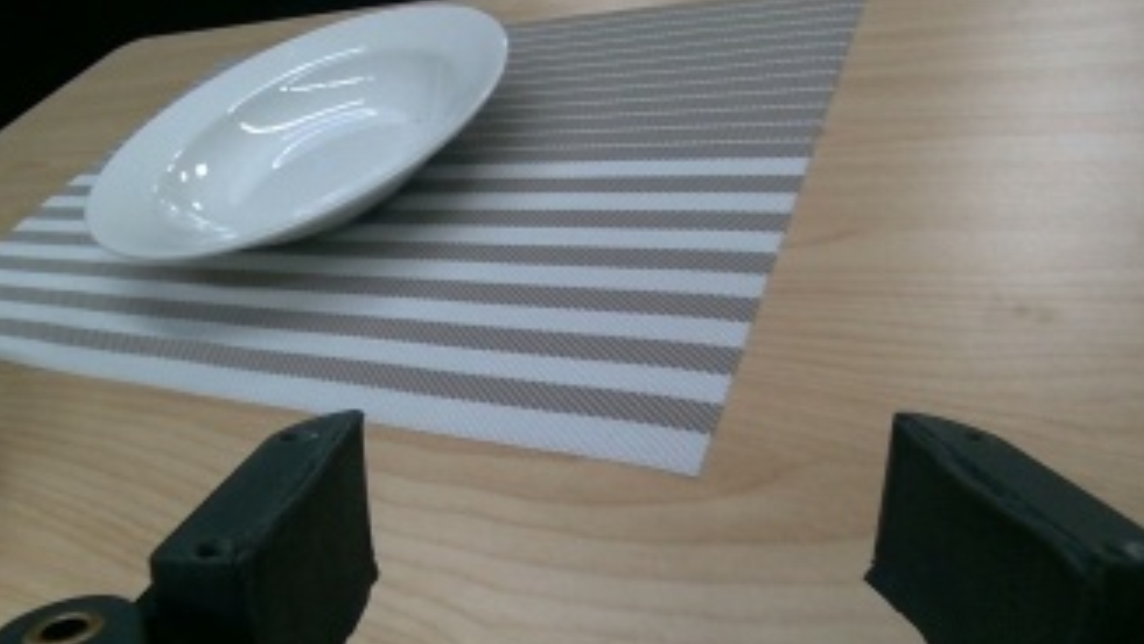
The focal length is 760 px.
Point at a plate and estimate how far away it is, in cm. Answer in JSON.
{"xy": [309, 127], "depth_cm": 40.7}
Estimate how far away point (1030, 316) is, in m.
0.211
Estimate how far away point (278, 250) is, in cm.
34.9
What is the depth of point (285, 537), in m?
0.072
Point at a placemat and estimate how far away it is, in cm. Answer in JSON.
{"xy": [519, 313], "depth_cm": 27.2}
